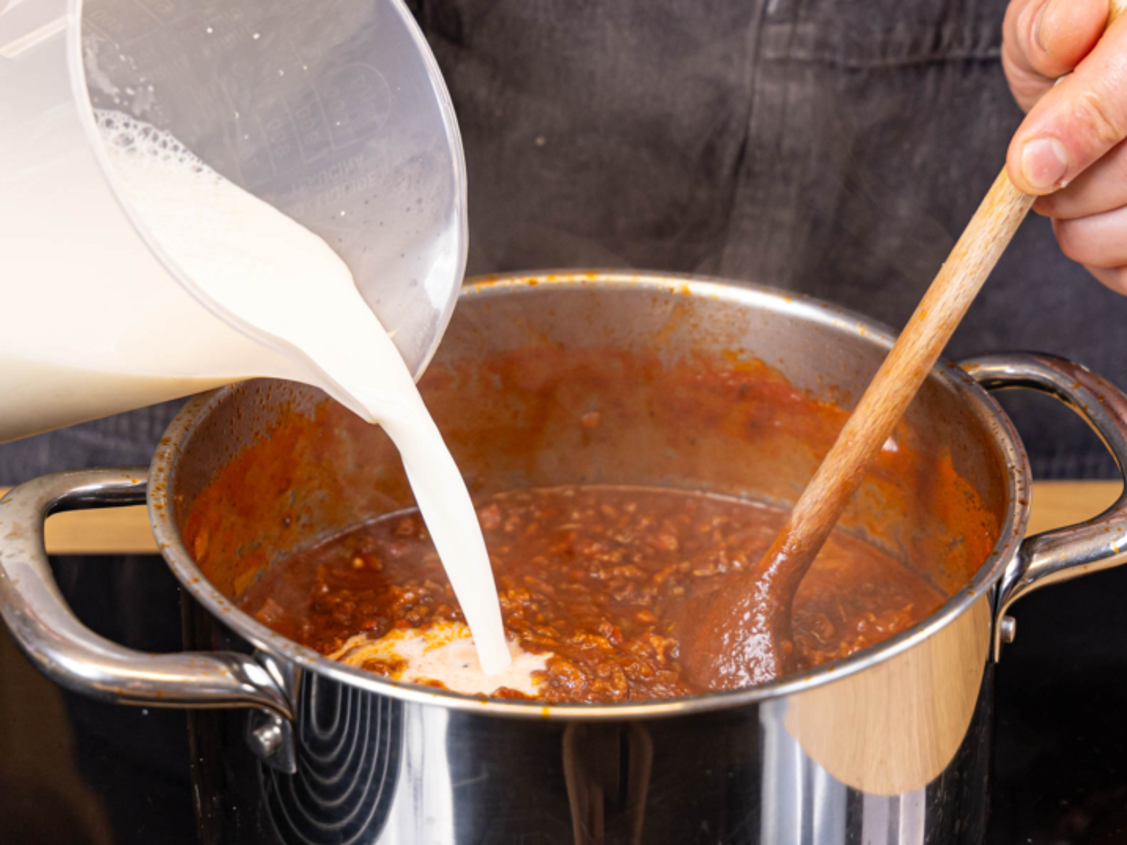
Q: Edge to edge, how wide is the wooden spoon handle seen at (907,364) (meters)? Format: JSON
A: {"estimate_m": 0.012}
